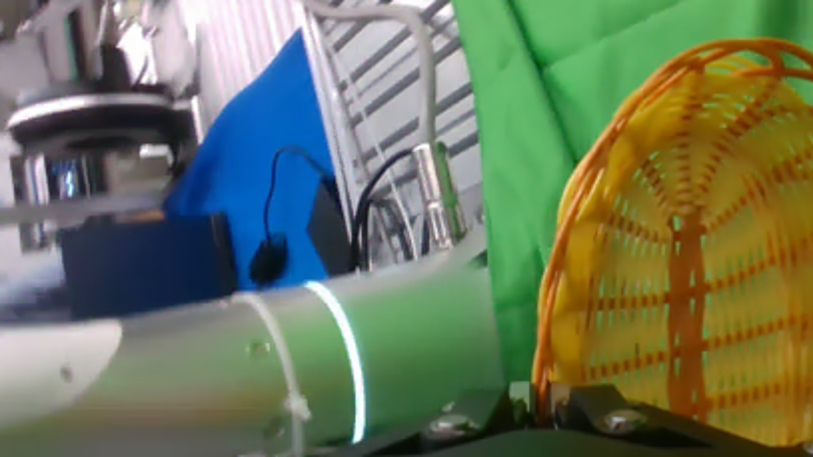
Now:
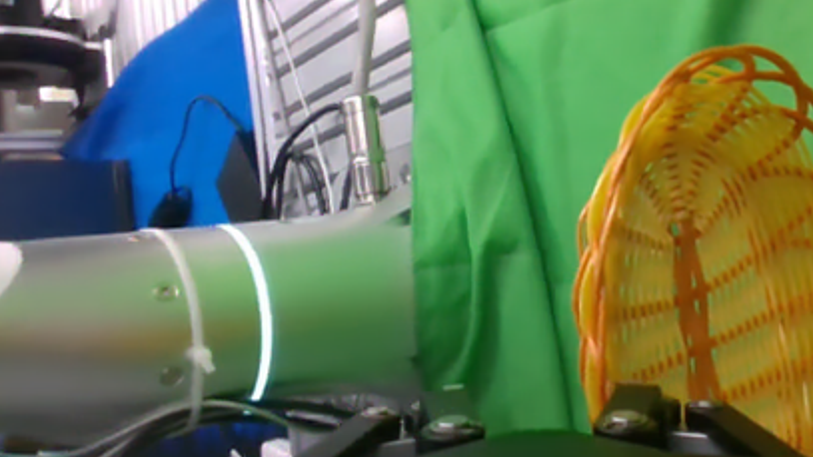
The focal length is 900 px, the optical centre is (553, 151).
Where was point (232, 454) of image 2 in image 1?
out of view
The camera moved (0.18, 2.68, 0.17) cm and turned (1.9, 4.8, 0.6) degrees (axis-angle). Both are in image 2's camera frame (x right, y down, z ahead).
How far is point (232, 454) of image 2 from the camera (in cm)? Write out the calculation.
Match in image 1: out of view, so can't triangulate
Estimated depth ≈ 107.9 cm
